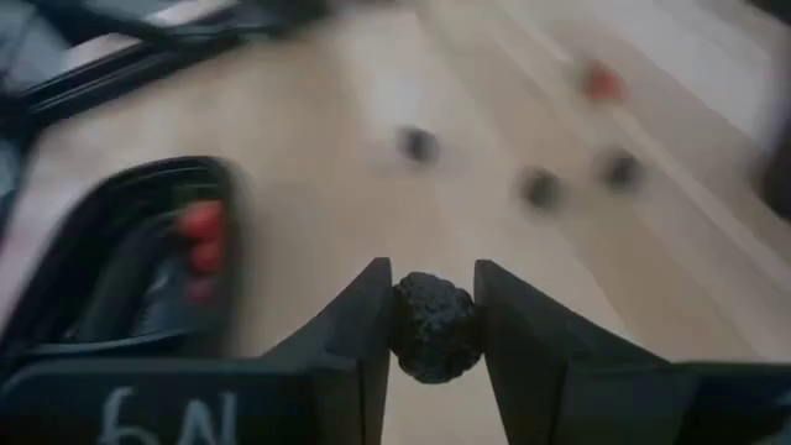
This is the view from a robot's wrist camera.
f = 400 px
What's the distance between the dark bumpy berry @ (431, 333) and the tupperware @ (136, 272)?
12.6in
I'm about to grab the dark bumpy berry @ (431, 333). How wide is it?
0.8in
